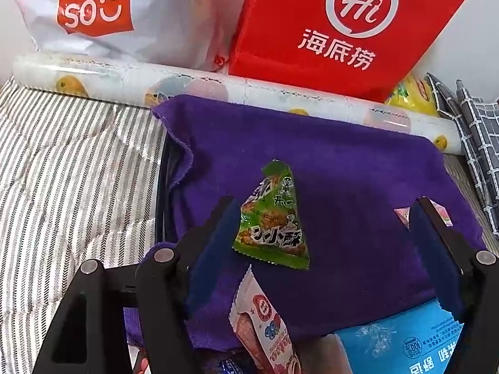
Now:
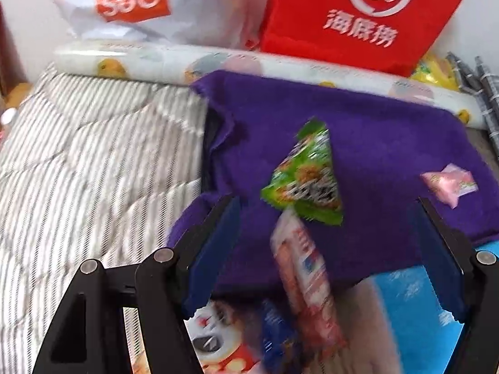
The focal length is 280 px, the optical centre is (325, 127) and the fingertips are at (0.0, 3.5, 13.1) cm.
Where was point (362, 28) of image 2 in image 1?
[338, 49]
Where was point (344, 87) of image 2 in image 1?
[317, 115]
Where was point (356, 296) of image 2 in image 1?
[322, 350]
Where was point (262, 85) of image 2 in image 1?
[227, 112]
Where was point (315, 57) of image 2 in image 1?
[287, 80]
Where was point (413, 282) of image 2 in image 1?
[381, 339]
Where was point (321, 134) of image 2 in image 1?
[286, 179]
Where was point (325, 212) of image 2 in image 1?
[291, 256]
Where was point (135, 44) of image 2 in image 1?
[97, 60]
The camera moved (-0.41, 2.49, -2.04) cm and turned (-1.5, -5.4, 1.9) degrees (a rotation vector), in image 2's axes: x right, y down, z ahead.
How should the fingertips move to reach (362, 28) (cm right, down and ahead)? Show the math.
In image 1: (338, 49)
Lens distortion: too large to triangulate
Estimated depth ≈ 33.7 cm
Right of the camera ≈ 4.6 cm
Down from the camera ≈ -12.6 cm
Offset = (right, down, depth) − fingertips = (4.6, -12.6, 33.7) − (0.0, 3.5, 13.1) = (4.6, -16.1, 20.6) cm
If I closed now, would that point be between the fingertips? no
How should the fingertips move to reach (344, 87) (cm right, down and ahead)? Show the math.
In image 1: (317, 115)
Lens distortion: small
Without the rotation = (317, 115) rotated by (1.5, 5.4, -1.9) degrees = (343, 107)
Shift in y = 107 − 87 = 20 px
Pixels from centre = 107 − 127 = -20 px
Depth = (focal length × move down − pixels from centre × move ahead) / shift = (280 × 2.49 − (-20) × (-2.04)) / 20 = (697.2 − 40.8) / 20 = 656.4 / 20 = 32.8 cm
Right of the camera = (x − centre x) × depth / focal length = (344 − 325) × 32.8 / 280 = 2.2 cm
Down from the camera = (y − centre y) × depth / focal length = (87 − 127) × 32.8 / 280 = -4.7 cm
Offset = (right, down, depth) − fingertips = (2.2, -4.7, 32.8) − (0.0, 3.5, 13.1) = (2.2, -8.2, 19.7) cm
If I closed now, would that point be between the fingertips? no
